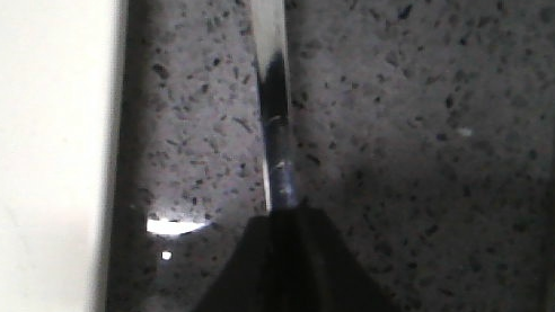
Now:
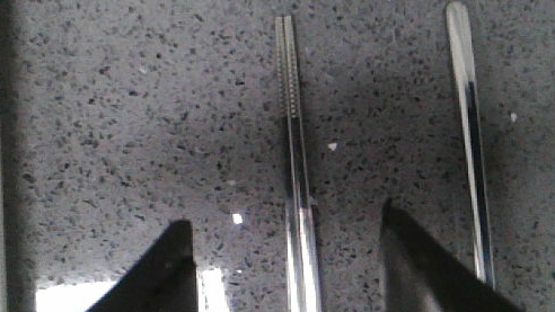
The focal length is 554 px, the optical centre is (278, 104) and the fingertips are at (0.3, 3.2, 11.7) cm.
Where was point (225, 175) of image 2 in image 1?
[456, 117]
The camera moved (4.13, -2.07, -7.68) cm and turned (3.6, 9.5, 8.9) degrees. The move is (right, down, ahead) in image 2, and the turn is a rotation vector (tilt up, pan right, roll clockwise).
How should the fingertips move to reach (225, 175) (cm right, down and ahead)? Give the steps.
Same point in image 1: (456, 117)
Lens distortion: small
Corrected for the turn = (456, 117) rotated by (-3.6, -9.5, -8.9) degrees = (362, 131)
Disparity in x = 362 - 225 = 137 px
Pixels from centre = 362 - 278 = 84 px
Depth = (focal length * move right - pixels from centre * move ahead) / disparity = (554 * 4.13 - 84 * (-7.68)) / 137 = (2288.02 - (-645.12)) / 137 = 2933.14 / 137 = 21.4 cm
Right of the camera = (x - centre x) * depth / focal length = (225 - 278) * 21.4 / 554 = -2.0 cm
Down from the camera = (y - centre y) * depth / focal length = (175 - 104) * 21.4 / 554 = 2.7 cm
Offset = (right, down, depth) - fingertips = (-2.0, 2.7, 21.4) - (0.3, 3.2, 11.7) = (-2.3, -0.5, 9.7) cm
Between the fingers? no
